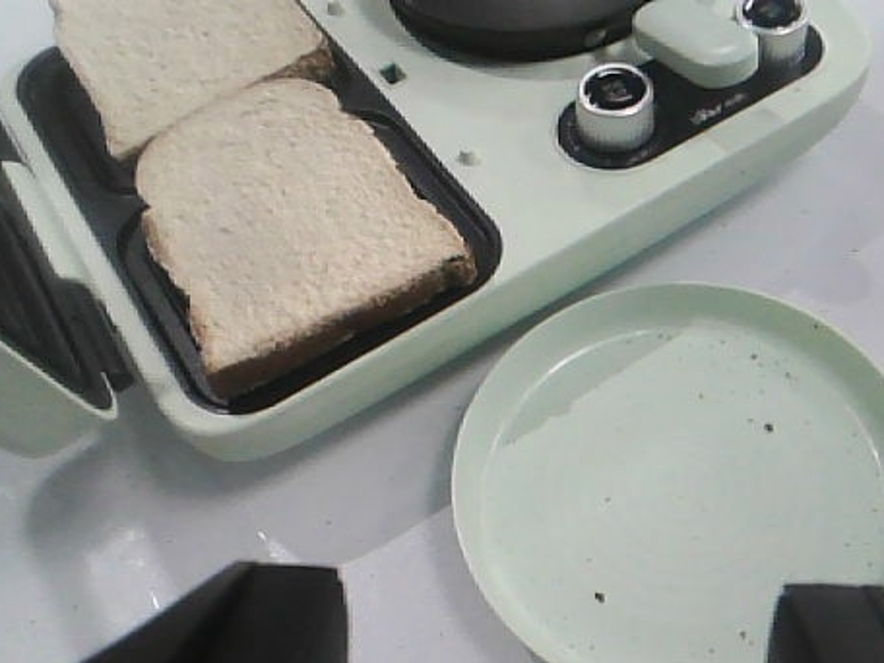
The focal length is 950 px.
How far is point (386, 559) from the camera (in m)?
0.383
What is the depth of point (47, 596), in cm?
38.3
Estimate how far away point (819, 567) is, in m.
0.365
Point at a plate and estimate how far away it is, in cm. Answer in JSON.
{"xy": [677, 450], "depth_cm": 39.5}
